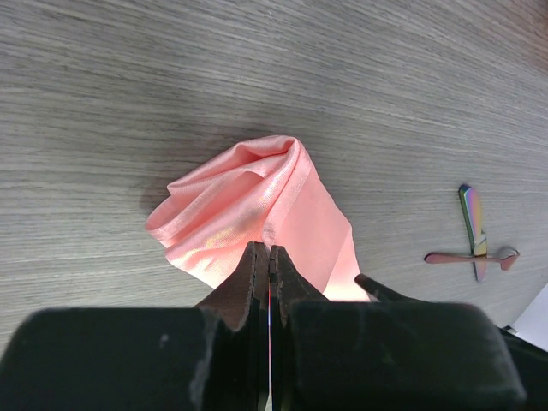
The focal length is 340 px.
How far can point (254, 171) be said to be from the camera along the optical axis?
156 mm

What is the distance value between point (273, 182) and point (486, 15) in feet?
0.58

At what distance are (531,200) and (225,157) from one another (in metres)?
0.39

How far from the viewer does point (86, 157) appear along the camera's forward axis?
139 millimetres

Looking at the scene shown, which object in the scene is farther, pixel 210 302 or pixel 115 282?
pixel 115 282

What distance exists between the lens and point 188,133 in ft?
0.51

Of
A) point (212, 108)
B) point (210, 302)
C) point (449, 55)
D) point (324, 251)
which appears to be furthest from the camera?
point (449, 55)

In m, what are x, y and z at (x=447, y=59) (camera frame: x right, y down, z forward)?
(0.107, -0.092, 0.207)

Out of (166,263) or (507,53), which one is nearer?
(166,263)

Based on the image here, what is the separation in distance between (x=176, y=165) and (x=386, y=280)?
0.783 ft

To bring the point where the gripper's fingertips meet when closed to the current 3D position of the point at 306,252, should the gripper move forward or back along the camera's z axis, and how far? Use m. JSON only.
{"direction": "forward", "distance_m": 0.019}

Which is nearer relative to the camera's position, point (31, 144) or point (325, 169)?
point (31, 144)

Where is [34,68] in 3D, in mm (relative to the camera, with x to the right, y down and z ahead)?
(-84, -48, 116)

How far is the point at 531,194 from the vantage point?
0.38m

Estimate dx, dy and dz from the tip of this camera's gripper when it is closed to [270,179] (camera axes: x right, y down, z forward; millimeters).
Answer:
(1, -31, 3)

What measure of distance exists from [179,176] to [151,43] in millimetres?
60

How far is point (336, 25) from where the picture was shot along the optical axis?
161 mm

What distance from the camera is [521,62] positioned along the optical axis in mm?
243

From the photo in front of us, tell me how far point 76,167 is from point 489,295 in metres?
0.56

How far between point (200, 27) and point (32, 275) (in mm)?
134

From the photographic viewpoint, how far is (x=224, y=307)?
0.255ft

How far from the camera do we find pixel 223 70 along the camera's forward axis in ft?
0.48

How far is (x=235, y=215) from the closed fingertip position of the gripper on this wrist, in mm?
21

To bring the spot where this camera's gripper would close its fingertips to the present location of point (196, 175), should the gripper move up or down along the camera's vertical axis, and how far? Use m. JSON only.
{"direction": "up", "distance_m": 0.034}

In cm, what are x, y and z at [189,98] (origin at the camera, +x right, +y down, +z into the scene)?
(-3.7, -4.7, 14.7)

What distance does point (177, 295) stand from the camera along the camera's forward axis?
0.20m

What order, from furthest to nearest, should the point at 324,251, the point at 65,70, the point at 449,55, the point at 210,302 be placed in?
1. the point at 449,55
2. the point at 324,251
3. the point at 65,70
4. the point at 210,302
